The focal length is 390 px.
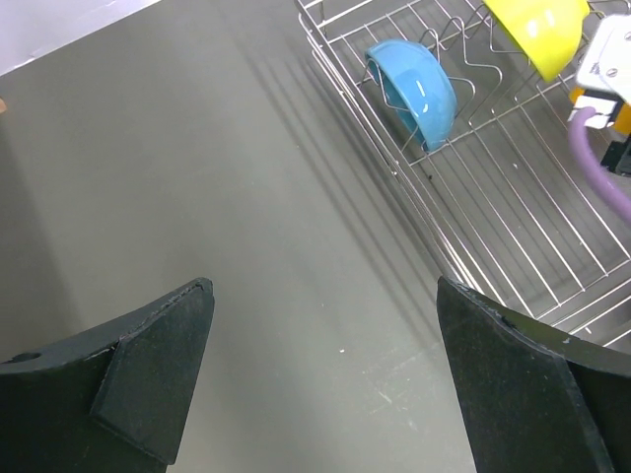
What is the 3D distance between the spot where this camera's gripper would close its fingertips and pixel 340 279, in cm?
25.2

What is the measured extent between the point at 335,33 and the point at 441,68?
177 millimetres

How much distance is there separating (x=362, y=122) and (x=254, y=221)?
0.17 metres

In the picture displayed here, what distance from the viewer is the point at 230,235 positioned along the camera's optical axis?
411 millimetres

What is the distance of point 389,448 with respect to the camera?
1.199 feet

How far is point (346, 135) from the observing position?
17.06 inches

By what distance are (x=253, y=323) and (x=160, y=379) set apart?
11.55 inches

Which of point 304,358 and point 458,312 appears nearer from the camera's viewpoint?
point 458,312

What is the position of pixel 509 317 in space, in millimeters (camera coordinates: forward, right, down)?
(100, 49, 21)

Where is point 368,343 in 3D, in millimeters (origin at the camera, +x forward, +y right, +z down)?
(386, 48, 107)

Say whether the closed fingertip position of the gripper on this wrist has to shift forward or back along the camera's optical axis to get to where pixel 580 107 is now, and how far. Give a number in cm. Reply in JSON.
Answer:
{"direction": "forward", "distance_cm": 7.6}

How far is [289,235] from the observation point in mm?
410

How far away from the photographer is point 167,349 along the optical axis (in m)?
0.11

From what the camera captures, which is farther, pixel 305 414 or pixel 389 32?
pixel 389 32

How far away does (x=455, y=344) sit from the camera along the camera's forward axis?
0.13 metres

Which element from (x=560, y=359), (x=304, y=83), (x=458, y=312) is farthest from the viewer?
(x=304, y=83)

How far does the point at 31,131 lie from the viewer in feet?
1.44

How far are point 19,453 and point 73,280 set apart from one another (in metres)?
0.40

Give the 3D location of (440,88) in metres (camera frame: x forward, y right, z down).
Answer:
(0.337, 0.105, -0.131)

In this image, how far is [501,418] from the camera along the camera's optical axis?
95 mm

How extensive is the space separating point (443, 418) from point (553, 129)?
0.34m

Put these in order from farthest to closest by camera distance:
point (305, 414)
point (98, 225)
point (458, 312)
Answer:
1. point (98, 225)
2. point (305, 414)
3. point (458, 312)

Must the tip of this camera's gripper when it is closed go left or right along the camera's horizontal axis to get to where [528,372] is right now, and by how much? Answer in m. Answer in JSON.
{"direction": "right", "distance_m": 0.044}

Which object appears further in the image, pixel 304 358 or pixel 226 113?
pixel 226 113

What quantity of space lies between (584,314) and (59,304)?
0.54 meters

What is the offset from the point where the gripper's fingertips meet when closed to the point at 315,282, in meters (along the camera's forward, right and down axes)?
(0.250, -0.006, 0.028)

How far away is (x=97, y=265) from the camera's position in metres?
0.41
